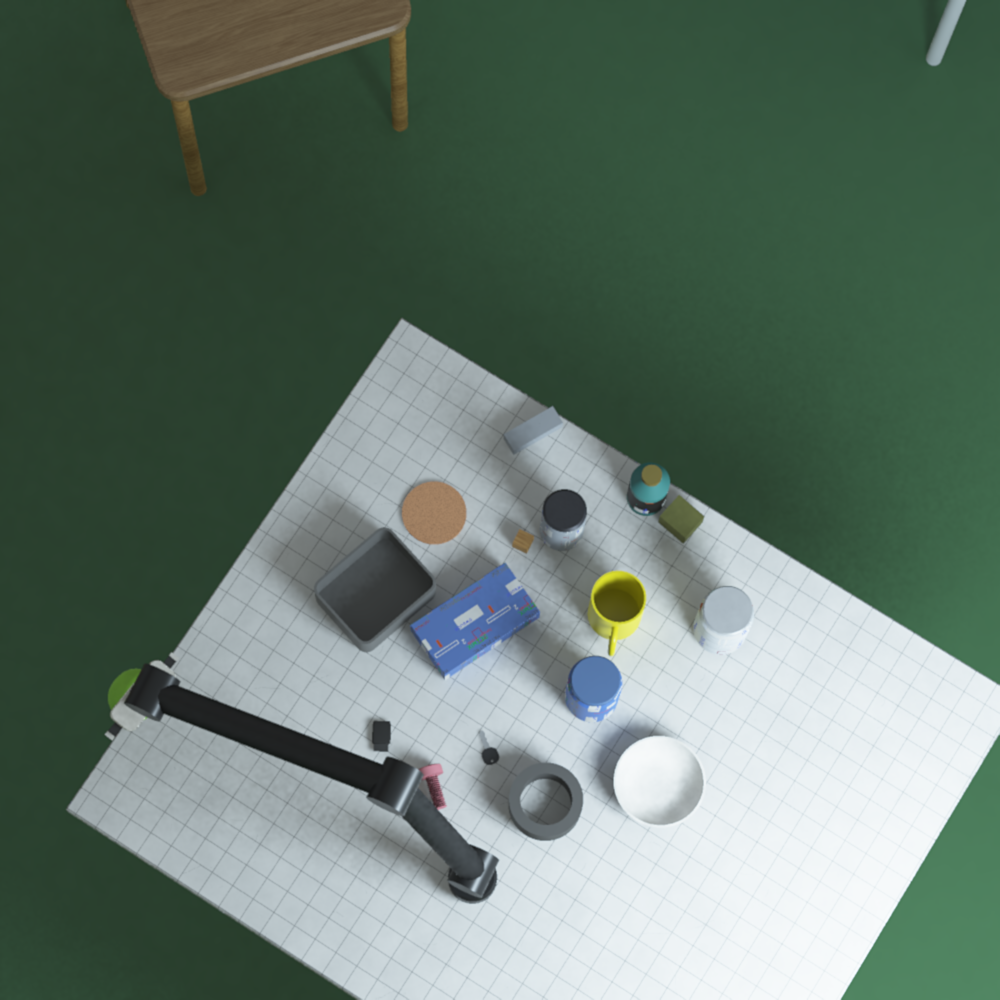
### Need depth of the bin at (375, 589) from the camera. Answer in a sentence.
The depth is 4.38 m.

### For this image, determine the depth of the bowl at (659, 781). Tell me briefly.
4.31 m.

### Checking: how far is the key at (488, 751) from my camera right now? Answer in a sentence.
The camera is 4.32 m from the key at (488, 751).

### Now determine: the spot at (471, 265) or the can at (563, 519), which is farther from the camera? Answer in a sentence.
It's the spot at (471, 265).

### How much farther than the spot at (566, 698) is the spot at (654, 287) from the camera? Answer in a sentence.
The spot at (654, 287) is farther by 0.87 m.

